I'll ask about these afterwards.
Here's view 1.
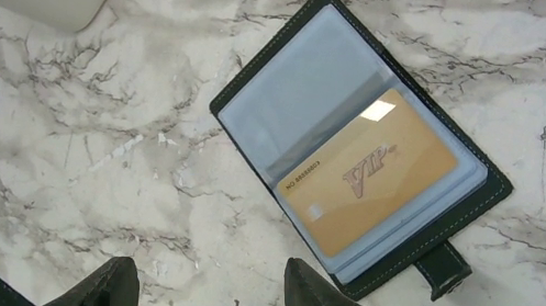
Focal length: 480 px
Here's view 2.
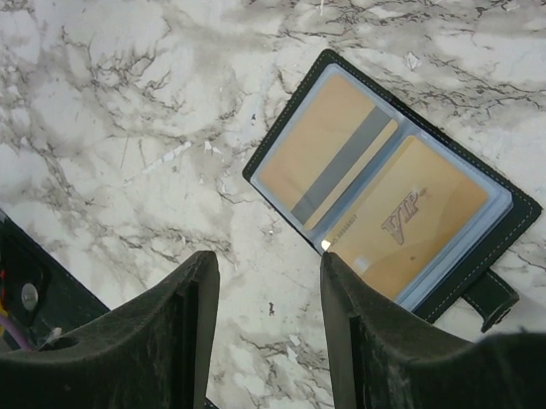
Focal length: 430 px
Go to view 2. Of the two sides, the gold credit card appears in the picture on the right.
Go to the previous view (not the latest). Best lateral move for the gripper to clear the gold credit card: left.
